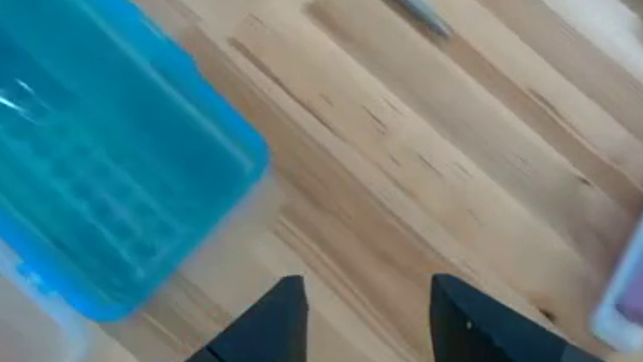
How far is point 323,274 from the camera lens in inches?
13.15

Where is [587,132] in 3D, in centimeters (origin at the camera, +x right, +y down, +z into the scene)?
(17.8, -3.2, 37.0)

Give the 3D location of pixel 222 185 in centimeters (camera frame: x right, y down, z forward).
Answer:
(-5.9, 0.3, 33.4)

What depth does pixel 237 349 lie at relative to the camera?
72 mm

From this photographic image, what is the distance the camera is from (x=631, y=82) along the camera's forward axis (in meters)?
0.379

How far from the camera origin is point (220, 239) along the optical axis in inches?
13.05

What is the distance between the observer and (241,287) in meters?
0.327

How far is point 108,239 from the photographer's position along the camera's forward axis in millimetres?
323

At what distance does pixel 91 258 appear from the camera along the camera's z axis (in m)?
0.320

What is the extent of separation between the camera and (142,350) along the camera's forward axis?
1.032 ft

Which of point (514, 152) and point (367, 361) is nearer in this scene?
point (367, 361)

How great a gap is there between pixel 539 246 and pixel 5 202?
326 millimetres

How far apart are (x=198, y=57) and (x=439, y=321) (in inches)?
11.45

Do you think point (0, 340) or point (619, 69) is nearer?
point (0, 340)

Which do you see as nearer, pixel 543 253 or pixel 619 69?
pixel 543 253

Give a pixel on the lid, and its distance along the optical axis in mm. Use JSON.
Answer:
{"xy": [48, 175], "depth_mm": 327}

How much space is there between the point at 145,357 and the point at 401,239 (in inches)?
6.55

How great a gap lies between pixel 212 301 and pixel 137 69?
149 mm
